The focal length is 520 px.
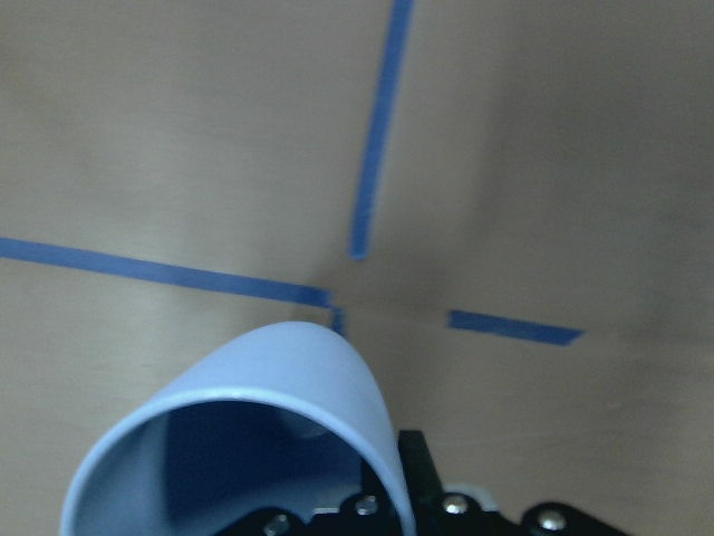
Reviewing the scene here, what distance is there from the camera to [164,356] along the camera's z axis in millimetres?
269

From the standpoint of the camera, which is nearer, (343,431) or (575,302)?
(343,431)

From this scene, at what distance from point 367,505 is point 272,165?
7.11 inches

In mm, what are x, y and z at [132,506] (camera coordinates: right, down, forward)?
(-67, 69, 149)

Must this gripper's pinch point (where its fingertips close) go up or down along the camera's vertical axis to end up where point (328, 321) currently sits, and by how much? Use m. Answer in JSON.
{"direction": "up", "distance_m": 0.030}

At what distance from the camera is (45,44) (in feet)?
0.789

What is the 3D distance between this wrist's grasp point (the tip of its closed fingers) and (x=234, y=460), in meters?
0.075

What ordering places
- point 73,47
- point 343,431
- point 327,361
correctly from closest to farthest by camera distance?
point 343,431, point 327,361, point 73,47

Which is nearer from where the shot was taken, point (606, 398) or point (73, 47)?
point (73, 47)

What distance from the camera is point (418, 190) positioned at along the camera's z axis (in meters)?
0.259

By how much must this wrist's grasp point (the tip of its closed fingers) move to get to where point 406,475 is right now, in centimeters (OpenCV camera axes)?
(0.0, -0.5, -2.7)

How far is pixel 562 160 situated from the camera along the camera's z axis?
0.259 m

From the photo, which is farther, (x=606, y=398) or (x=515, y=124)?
(x=606, y=398)

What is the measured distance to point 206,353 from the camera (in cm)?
27.0

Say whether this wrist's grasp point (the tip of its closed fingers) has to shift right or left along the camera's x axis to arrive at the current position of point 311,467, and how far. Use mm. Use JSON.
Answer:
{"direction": "left", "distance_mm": 32}

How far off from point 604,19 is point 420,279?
0.506ft

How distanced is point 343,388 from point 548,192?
16.9 centimetres

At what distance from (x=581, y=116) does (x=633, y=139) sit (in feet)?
0.095

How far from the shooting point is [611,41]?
0.250 metres

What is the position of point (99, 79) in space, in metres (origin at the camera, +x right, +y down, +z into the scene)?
(-0.124, -0.089, 0.244)

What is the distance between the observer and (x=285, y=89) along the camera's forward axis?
0.248 meters

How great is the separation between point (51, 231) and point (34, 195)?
0.019 metres

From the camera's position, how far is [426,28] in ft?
0.806

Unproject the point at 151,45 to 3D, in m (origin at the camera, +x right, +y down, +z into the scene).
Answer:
(-0.099, -0.104, 0.242)

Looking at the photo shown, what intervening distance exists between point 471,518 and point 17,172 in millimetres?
258

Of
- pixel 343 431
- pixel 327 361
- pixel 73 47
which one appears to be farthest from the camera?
pixel 73 47

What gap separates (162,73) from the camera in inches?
9.64
